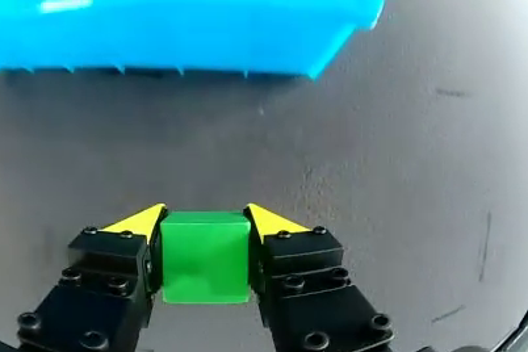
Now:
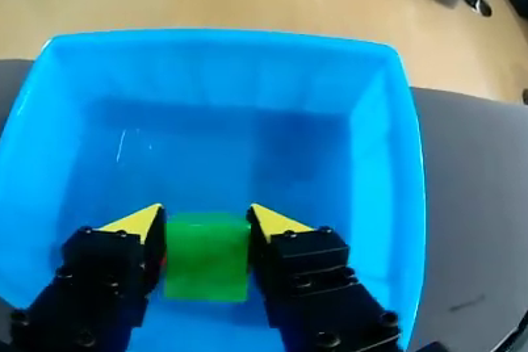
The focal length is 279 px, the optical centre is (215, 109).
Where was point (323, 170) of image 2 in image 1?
out of view
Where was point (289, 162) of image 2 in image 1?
out of view
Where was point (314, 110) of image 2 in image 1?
out of view
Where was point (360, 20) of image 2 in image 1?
out of view
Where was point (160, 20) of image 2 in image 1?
out of view
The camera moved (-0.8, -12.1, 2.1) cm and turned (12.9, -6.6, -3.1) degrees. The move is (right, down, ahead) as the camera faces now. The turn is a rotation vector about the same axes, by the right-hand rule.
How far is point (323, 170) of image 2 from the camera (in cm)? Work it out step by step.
Match in image 1: out of view, so can't triangulate
Depth by eye ≈ 17.3 cm
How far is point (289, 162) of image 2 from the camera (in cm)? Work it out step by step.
Match in image 1: out of view, so can't triangulate
Depth by eye ≈ 17.9 cm
